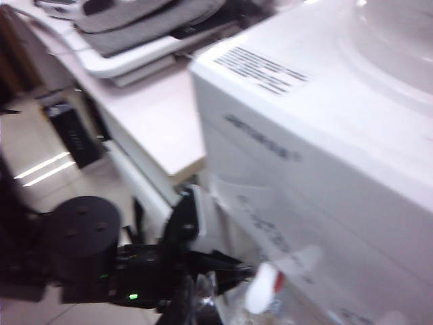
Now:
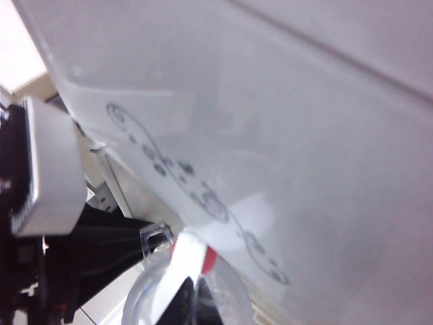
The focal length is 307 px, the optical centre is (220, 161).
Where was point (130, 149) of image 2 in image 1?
[246, 216]
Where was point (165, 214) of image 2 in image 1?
[255, 260]
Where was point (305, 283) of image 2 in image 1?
[322, 282]
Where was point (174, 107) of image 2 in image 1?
[269, 202]
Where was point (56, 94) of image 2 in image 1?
[193, 175]
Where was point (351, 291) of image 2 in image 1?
[336, 281]
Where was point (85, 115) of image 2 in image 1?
[225, 197]
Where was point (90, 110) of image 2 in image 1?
[229, 196]
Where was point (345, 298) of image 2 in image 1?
[336, 286]
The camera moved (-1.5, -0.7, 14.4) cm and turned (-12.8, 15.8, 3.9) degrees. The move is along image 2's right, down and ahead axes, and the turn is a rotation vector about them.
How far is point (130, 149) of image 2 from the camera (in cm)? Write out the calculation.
In image 1: (246, 216)
Lens distortion: small
With the camera's turn undone = (246, 216) rotated by (12.8, -15.8, -3.9) degrees = (162, 148)
Parallax in x = 162 - 130 = 32 px
Pixels from centre = 162 - 220 = -58 px
Depth = (focal length * move right - pixels from centre * move ahead) / parallax = (307 * (-1.5) - (-58) * 14.4) / 32 = (-460.5 - (-835.2)) / 32 = 374.7 / 32 = 11.7 cm
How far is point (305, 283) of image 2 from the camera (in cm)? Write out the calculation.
In image 1: (322, 282)
Lens distortion: small
With the camera's turn undone = (322, 282) rotated by (12.8, -15.8, -3.9) degrees = (235, 200)
Parallax in y = 200 - 283 = -83 px
Pixels from centre = 200 - 161 = 39 px
Depth = (focal length * move down - pixels from centre * move ahead) / parallax = (307 * (-0.7) - 39 * 14.4) / (-83) = (-214.9 - 561.6) / (-83) = -776.5 / (-83) = 9.4 cm
